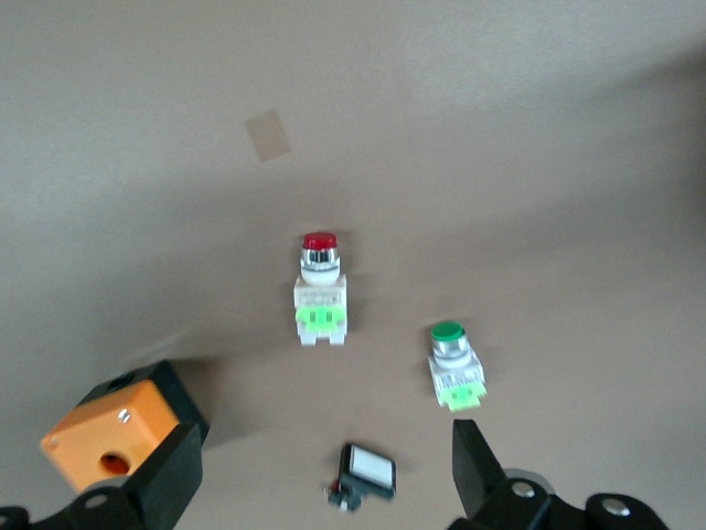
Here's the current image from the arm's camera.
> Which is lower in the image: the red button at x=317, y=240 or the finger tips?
The finger tips.
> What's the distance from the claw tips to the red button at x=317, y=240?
15.9cm.
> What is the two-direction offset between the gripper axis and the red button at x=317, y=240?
1.7cm to the left, 7.1cm up.
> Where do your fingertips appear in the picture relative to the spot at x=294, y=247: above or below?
Below.
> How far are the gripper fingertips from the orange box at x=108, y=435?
21.1cm.
